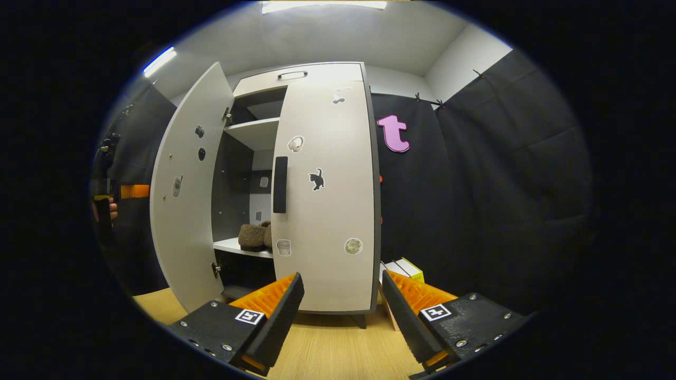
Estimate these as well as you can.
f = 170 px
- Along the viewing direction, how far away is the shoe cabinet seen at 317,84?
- 0.438 m
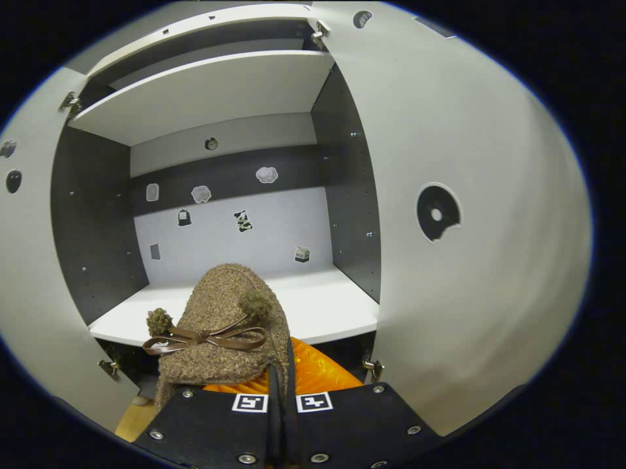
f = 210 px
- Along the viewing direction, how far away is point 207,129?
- 0.404 m
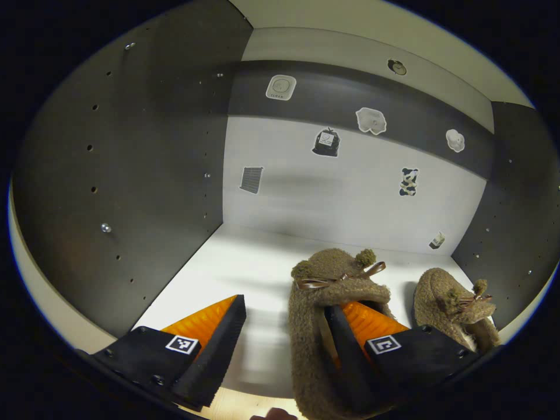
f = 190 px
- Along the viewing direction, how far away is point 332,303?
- 0.112 m
